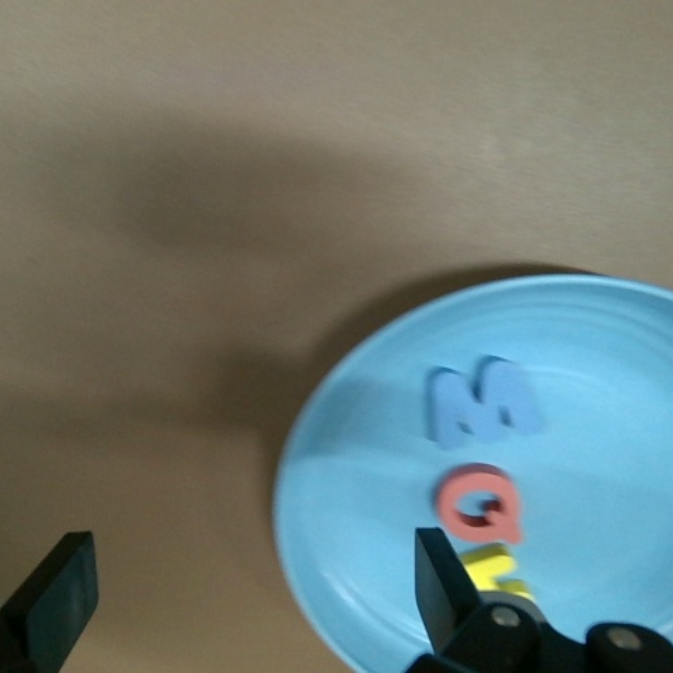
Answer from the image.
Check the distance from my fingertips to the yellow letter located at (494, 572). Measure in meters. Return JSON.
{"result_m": 0.119}
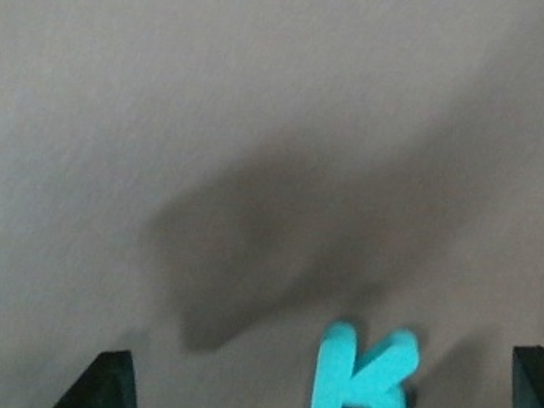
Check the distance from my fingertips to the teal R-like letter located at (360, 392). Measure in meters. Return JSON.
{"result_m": 0.013}
